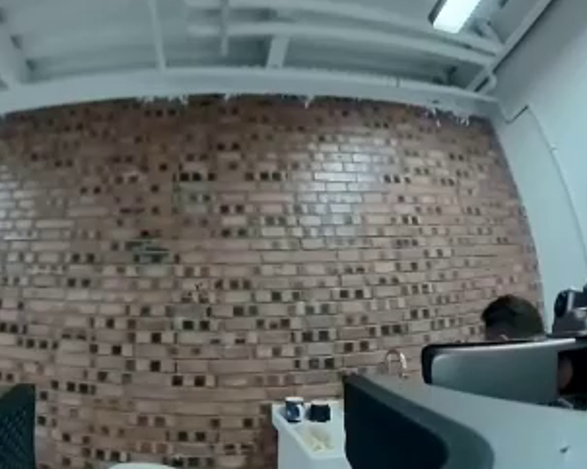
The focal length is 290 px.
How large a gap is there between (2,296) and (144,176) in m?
0.971

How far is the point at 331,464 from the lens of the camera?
28.19 inches

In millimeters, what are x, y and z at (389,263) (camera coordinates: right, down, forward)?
(490, 145, 1533)

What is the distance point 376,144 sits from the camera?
1756 mm

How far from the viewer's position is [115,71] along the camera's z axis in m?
1.636

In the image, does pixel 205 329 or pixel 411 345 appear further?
pixel 411 345

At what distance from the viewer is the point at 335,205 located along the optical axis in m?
1.553

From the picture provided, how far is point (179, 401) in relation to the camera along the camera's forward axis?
3.526ft

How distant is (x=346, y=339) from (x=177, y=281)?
0.822m

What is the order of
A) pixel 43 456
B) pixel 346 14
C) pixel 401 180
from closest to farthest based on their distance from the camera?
pixel 43 456 → pixel 346 14 → pixel 401 180

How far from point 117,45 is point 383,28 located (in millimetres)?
1758

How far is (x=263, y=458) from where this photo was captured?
43.26 inches

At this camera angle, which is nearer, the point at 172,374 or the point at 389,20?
the point at 172,374

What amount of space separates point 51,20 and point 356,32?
6.006 ft

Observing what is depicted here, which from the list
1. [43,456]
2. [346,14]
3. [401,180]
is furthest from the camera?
[401,180]

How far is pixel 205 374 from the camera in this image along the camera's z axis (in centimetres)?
113.9

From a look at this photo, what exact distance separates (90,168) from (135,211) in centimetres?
37.6

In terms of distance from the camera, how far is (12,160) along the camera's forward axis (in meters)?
1.138

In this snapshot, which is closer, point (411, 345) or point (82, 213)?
point (82, 213)

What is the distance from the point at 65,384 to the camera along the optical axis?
36.90 inches

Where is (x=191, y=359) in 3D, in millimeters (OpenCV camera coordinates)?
(-413, 543, 1143)

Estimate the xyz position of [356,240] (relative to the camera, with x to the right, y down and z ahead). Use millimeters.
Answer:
(318, 29, 1522)

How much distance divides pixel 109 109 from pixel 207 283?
1173 millimetres
